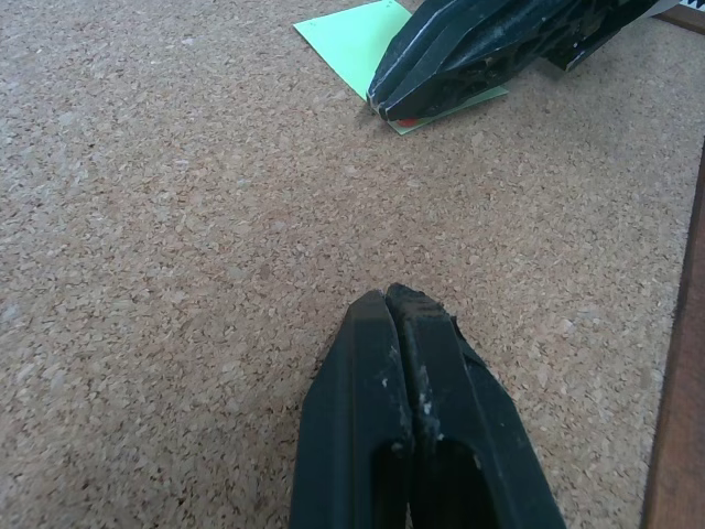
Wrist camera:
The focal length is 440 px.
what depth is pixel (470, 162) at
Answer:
5 in
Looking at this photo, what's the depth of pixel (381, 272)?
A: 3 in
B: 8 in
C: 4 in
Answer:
C
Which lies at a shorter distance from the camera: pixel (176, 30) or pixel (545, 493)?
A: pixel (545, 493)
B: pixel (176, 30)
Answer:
A
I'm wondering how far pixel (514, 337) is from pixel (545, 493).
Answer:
2 in
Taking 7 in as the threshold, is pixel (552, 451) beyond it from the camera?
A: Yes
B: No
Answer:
B
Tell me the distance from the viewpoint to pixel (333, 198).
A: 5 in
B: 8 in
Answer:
A
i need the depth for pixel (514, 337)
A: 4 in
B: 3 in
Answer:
A
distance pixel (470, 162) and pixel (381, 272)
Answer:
2 in
